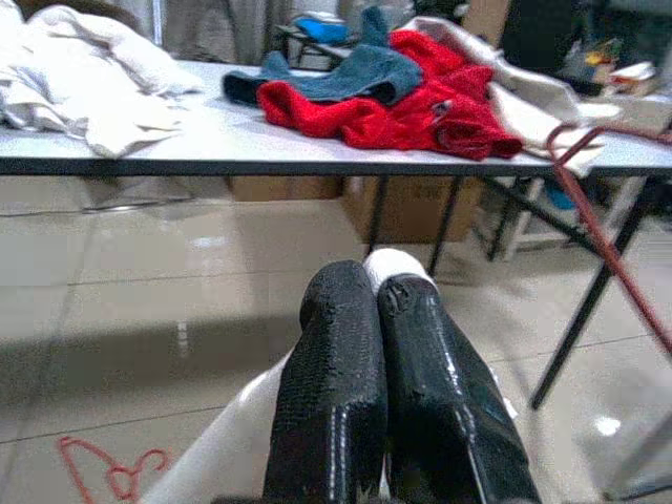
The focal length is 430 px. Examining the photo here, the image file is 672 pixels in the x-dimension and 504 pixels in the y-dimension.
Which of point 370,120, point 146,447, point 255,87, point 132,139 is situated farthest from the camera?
point 146,447

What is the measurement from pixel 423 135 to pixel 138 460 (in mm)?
875

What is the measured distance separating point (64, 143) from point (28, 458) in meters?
0.772

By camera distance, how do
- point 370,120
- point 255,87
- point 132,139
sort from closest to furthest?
point 132,139 → point 370,120 → point 255,87

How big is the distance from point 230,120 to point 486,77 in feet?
1.463

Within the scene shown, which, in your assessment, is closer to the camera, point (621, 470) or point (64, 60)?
point (64, 60)

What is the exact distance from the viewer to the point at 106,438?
932mm

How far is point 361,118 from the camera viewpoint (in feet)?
1.873

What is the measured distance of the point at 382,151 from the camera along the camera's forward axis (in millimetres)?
581

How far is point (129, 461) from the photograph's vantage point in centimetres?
89.9

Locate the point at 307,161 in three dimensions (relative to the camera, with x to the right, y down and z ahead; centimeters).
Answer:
(-4.0, -10.7, 50.8)

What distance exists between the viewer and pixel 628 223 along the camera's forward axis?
2.925ft

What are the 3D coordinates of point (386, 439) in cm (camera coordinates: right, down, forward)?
(0.7, 2.9, 6.5)

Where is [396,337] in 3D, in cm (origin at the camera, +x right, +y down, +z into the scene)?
(0.9, 1.4, 6.9)

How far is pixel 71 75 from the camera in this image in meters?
0.490

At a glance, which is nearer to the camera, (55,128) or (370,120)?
(55,128)

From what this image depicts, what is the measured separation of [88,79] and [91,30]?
0.344ft

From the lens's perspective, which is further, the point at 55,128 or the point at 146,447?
the point at 146,447

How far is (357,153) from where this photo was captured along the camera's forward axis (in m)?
0.556

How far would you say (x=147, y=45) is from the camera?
0.604 m

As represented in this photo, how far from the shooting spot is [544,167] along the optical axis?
638mm

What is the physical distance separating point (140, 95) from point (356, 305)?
2.103 ft

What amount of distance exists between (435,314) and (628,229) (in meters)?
1.014
